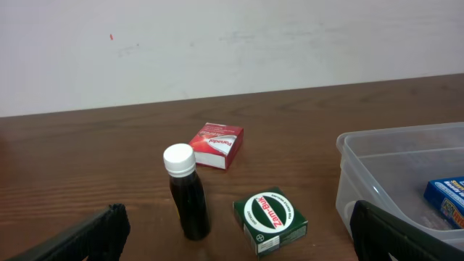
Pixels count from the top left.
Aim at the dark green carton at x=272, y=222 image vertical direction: down
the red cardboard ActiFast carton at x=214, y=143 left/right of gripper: left
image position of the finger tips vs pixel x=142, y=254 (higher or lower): higher
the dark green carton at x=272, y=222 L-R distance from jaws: right 4.2 cm
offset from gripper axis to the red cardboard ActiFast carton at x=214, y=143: left 3.0 cm, down 11.0 cm
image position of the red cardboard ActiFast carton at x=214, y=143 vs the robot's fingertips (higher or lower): higher
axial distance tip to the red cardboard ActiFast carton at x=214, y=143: 25.4 cm
